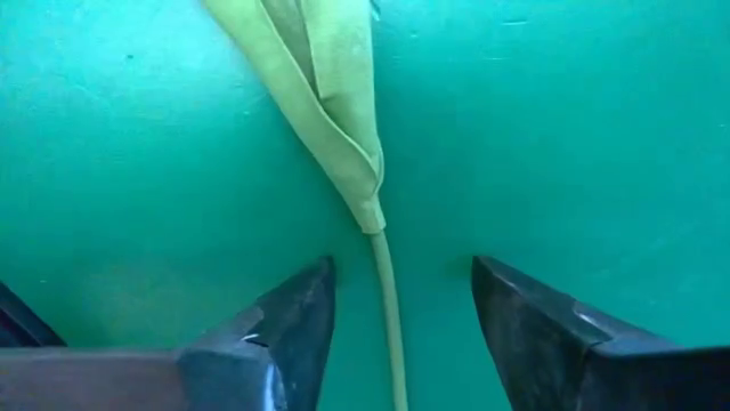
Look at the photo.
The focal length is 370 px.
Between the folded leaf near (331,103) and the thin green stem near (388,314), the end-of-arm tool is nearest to the thin green stem.
